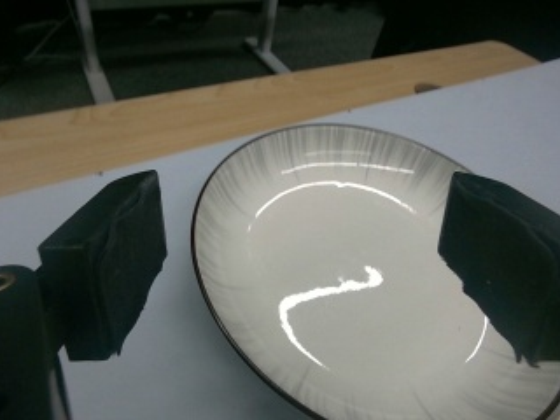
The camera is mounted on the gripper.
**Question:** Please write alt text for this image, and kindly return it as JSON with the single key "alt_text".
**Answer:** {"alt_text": "A glossy off-white plate with a dark rim on a pale surface, seen between two dark gripper fingers."}

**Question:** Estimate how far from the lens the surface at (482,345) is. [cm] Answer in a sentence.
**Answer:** Its depth is about 19.1 centimetres.

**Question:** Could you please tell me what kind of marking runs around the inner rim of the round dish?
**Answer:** Fine grey radiating streaks

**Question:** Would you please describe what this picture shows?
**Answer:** A shiny, off-white plate with a dark edge sits on a pale surface between two dark gripper fingers, with a wooden table edge and metal legs behind it.

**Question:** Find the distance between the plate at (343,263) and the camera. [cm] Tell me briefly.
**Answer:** Approximately 21.3 centimetres.

